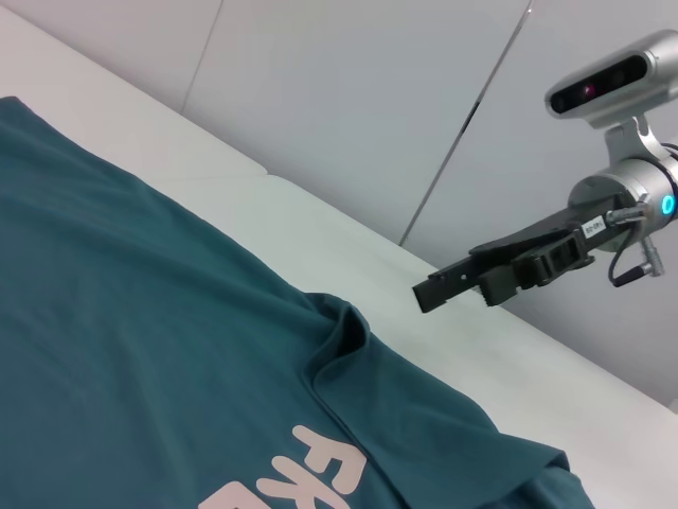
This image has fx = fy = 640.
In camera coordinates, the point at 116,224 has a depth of 51.3 centimeters.
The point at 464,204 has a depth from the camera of 83.4 centimeters.
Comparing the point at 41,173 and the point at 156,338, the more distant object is the point at 41,173.
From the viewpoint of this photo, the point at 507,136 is 79.9 centimeters away.
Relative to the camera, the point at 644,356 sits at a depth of 78.6 centimeters.
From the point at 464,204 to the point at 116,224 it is 47.1 centimeters.
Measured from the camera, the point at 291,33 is 88.3 centimeters away.
